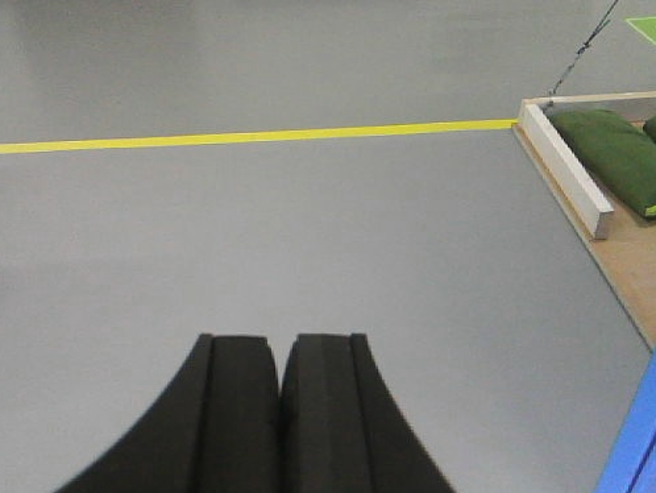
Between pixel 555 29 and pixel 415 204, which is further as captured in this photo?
pixel 555 29

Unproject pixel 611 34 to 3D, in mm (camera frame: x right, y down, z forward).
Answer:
(1029, -772, 2439)

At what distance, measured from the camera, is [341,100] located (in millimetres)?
2082

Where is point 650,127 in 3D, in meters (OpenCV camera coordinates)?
(0.850, -0.318, 1.795)

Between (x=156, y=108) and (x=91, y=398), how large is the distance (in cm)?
113.6

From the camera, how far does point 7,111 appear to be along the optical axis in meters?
2.071

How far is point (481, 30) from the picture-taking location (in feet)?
8.166

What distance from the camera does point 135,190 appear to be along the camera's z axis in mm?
1709

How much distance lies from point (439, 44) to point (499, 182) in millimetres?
912

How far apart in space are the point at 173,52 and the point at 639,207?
1.687 meters

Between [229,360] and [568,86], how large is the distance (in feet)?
7.216

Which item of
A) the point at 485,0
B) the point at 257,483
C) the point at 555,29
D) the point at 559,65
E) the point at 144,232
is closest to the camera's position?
the point at 257,483

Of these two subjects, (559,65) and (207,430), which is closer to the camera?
(207,430)

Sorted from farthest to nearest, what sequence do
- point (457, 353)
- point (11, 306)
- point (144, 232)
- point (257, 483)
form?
point (144, 232), point (11, 306), point (457, 353), point (257, 483)

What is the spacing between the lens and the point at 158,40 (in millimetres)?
2502

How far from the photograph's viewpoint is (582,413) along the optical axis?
3.837 feet

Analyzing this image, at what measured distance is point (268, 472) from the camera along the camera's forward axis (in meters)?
0.099

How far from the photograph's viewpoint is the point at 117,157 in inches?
72.35

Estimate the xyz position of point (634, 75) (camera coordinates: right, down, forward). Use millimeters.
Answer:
(990, -557, 2187)

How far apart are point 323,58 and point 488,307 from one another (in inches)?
51.39

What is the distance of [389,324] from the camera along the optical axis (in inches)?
52.17

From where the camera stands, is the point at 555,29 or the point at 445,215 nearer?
the point at 445,215

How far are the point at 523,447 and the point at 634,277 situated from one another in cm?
50.0
